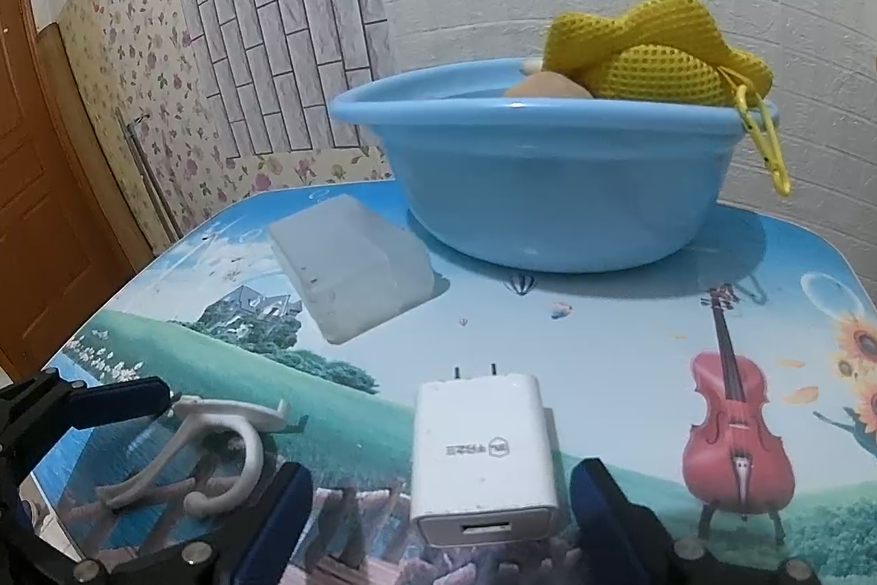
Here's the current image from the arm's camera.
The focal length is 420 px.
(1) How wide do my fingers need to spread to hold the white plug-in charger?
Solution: 0.037 metres
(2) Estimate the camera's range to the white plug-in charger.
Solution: 0.107 metres
